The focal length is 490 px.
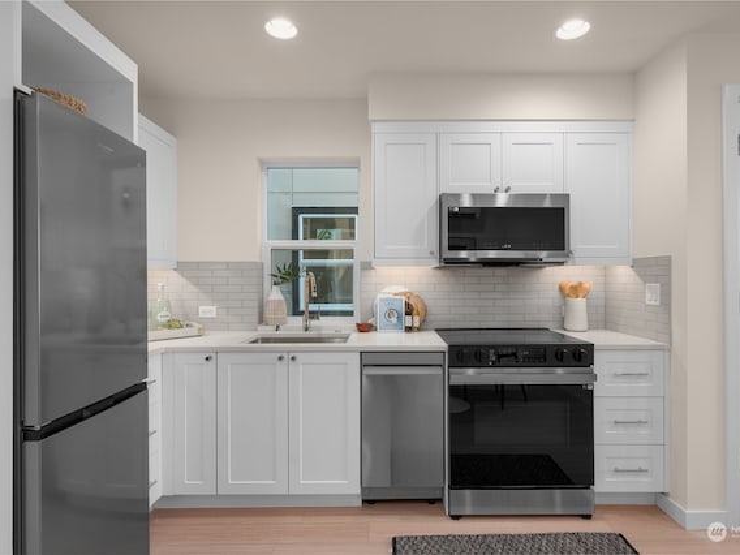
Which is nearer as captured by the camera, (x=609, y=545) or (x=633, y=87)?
(x=609, y=545)

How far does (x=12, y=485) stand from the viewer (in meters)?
1.26

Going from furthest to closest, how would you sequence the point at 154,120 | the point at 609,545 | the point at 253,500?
the point at 154,120 → the point at 253,500 → the point at 609,545

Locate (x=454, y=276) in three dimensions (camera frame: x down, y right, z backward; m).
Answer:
(0.00, 0.59, -3.43)

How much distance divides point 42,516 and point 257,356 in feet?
5.06

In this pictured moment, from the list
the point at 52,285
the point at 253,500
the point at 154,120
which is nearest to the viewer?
the point at 52,285

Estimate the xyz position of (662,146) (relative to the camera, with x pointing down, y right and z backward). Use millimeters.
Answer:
(-738, 1650, -2717)

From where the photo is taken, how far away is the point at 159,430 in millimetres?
2759

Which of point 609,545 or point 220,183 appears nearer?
point 609,545

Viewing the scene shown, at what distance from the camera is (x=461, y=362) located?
2691 millimetres

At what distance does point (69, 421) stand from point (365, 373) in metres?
1.58

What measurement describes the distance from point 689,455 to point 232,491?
246cm

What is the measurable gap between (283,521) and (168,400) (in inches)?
36.2

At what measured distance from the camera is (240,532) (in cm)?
260

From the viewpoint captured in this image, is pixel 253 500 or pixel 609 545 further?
pixel 253 500

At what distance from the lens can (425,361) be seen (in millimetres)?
2735

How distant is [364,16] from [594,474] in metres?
2.72

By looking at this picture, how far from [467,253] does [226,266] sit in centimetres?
170

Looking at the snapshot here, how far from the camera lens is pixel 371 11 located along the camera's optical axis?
2351mm

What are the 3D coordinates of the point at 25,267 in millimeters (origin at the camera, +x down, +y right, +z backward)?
(-24, -855, -1255)

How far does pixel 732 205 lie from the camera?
8.16 ft

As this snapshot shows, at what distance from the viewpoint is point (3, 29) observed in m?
1.28

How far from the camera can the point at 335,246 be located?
11.9 feet
